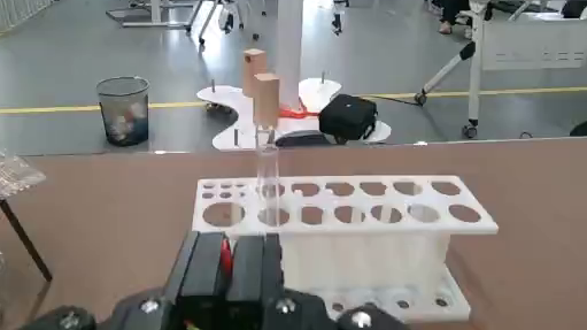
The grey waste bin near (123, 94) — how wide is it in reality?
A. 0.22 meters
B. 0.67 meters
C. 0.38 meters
A
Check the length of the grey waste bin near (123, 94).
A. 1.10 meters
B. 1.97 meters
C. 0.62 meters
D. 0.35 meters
D
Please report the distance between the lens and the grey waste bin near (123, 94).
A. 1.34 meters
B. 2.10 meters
B
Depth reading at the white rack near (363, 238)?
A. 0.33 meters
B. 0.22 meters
A
